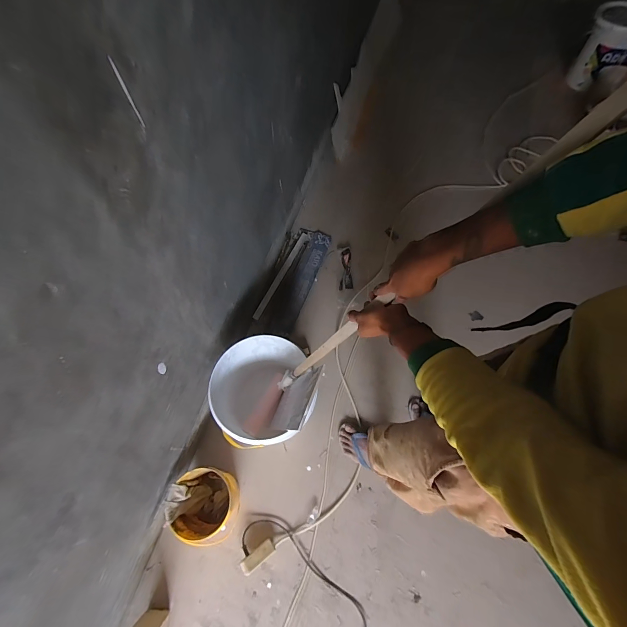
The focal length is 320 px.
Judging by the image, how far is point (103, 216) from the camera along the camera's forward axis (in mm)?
498

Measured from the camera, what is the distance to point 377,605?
984 millimetres

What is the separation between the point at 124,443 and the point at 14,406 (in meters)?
0.32

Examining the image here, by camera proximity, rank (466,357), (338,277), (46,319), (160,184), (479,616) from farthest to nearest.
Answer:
(338,277) > (479,616) > (160,184) > (46,319) > (466,357)

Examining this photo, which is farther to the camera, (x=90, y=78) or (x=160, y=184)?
(x=160, y=184)

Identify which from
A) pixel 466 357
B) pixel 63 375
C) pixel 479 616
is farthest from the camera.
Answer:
pixel 479 616

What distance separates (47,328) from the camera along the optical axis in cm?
46.0

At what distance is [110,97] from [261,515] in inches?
45.98

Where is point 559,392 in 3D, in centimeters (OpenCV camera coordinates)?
(24.2, 7.7, 31.6)

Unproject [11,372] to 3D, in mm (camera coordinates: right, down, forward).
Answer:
(-396, 77, 421)

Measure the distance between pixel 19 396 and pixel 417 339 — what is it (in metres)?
0.56

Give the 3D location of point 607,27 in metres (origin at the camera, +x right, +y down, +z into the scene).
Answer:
(1.516, -1.475, 1.656)

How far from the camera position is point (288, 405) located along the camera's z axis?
3.250 feet

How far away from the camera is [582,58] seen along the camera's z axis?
180.9cm

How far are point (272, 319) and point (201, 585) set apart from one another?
0.91 metres

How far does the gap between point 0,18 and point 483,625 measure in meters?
1.63

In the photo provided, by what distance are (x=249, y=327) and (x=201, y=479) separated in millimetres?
573

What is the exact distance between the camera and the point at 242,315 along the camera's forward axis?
52.99 inches

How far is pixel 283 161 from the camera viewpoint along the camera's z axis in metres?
1.26

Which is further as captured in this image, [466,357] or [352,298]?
[352,298]

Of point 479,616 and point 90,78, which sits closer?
point 90,78

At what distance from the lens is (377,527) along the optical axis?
1072mm

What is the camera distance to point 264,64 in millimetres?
1063
